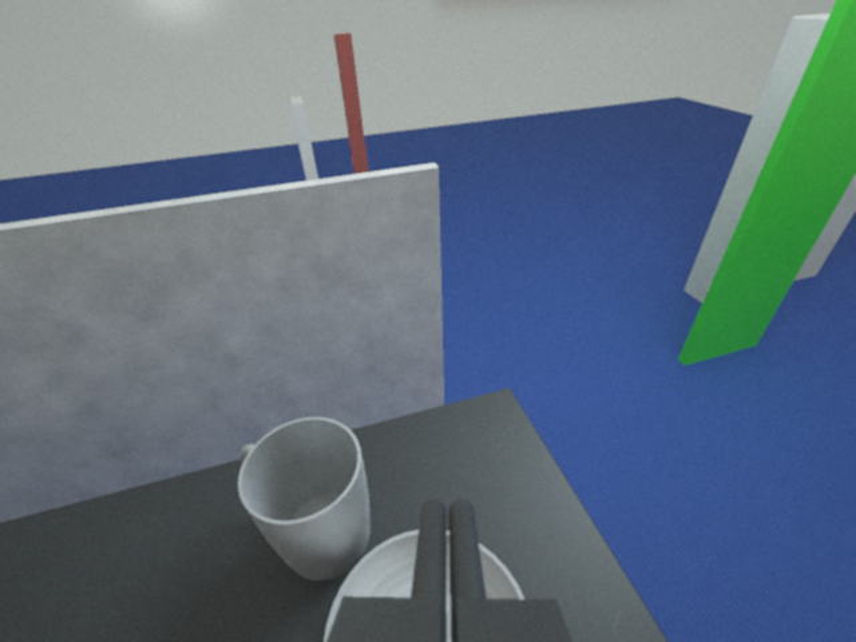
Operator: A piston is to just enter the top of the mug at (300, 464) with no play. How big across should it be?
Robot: 0.083 metres.
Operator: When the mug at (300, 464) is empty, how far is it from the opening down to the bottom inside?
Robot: 0.100 metres.
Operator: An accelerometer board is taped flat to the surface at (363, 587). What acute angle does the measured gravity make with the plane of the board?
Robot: 42°.
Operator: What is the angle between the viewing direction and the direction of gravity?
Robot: 52°.
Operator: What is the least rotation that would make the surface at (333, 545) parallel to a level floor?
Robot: 87°.
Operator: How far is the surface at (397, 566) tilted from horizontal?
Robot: 42°.
